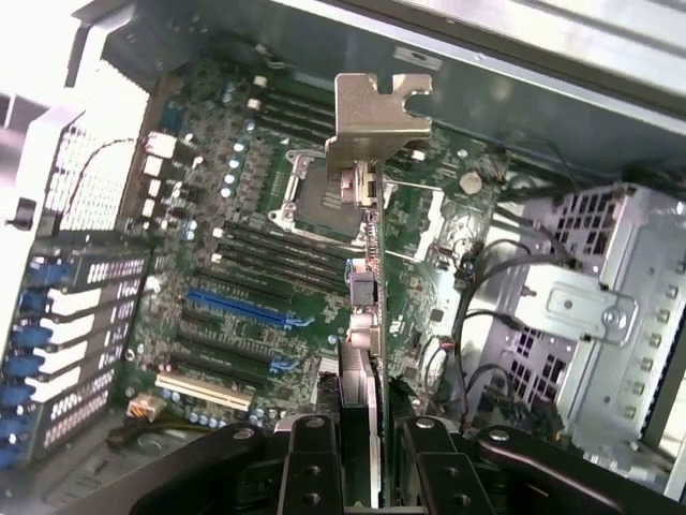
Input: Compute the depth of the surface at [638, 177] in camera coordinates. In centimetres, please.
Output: 32 centimetres
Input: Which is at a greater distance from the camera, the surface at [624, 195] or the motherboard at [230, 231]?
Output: the motherboard at [230, 231]
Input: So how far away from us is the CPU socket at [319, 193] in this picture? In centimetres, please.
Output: 37 centimetres
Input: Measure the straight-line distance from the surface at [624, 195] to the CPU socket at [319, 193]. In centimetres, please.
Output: 24 centimetres
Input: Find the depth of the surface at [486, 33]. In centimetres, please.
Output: 23 centimetres
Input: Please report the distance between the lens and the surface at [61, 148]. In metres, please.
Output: 0.23 metres
